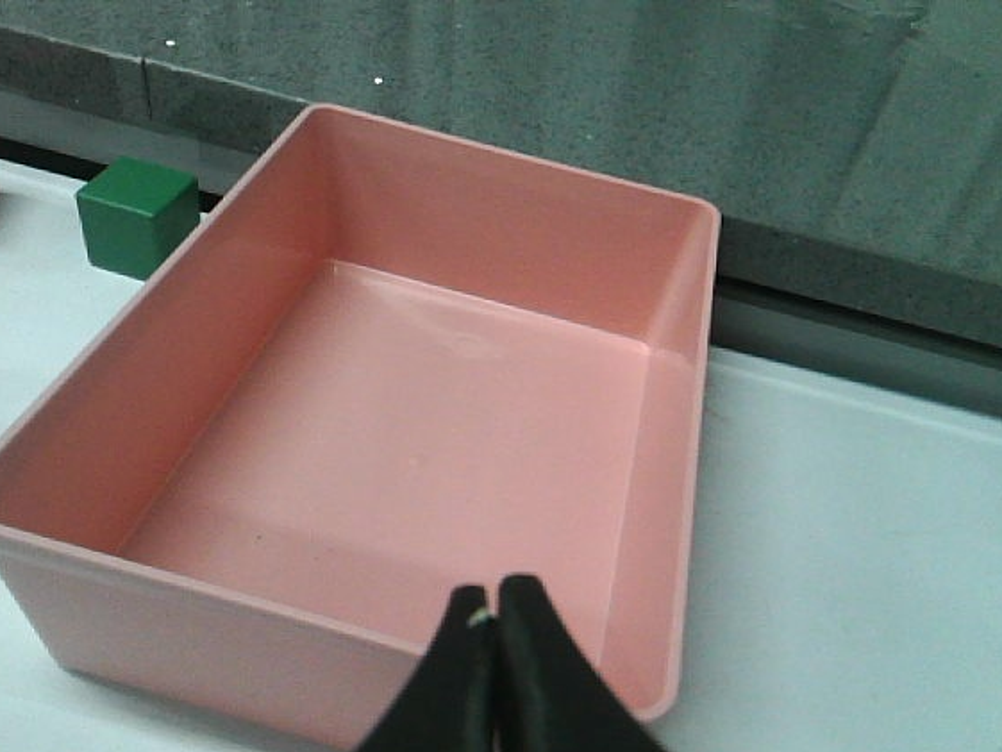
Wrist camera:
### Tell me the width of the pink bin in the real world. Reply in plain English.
About 23.8 centimeters across.

